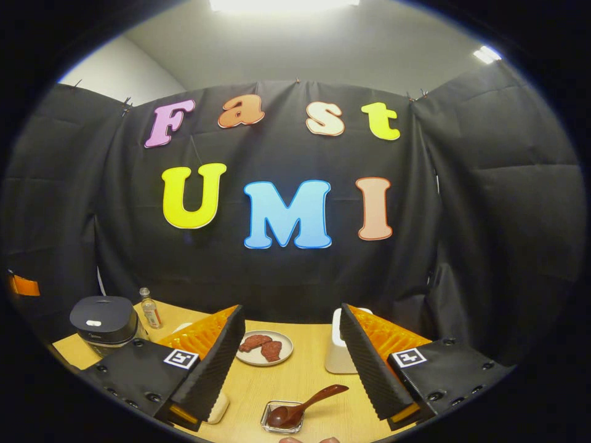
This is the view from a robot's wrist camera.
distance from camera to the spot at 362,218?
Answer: 83.8 cm
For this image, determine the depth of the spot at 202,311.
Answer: 77.9 cm
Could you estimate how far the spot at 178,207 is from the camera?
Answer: 79.8 cm
